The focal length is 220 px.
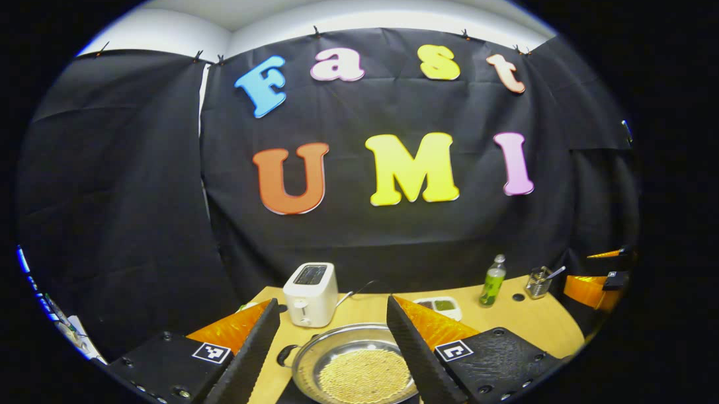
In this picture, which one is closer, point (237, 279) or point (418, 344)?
point (418, 344)

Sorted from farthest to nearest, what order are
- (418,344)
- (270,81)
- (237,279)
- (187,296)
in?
(237,279) > (270,81) > (187,296) > (418,344)

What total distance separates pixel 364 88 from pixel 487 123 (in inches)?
19.37

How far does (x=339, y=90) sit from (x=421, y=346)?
0.837 m

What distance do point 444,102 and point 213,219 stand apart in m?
1.073

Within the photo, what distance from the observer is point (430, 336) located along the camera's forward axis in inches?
3.32

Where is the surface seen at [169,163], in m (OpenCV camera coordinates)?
(-0.727, -0.185, 0.563)

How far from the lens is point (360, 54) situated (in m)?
0.662

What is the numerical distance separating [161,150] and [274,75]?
1.907 feet

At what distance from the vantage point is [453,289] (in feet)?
2.116

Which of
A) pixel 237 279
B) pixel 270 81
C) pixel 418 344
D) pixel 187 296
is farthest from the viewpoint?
pixel 237 279

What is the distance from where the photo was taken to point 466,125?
26.64 inches

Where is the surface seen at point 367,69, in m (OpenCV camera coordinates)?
(0.048, -0.582, 0.673)

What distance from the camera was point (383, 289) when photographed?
2.446ft

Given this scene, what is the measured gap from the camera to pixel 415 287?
765 millimetres

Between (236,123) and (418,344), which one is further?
(236,123)

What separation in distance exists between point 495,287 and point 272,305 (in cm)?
61.0

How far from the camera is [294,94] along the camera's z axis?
0.708 metres

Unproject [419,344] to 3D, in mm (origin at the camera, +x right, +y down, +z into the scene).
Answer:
(32, 77, 78)

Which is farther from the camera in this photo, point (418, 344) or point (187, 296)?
point (187, 296)

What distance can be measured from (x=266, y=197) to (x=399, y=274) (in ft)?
2.019

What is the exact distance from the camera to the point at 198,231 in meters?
0.663

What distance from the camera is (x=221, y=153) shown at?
29.53 inches
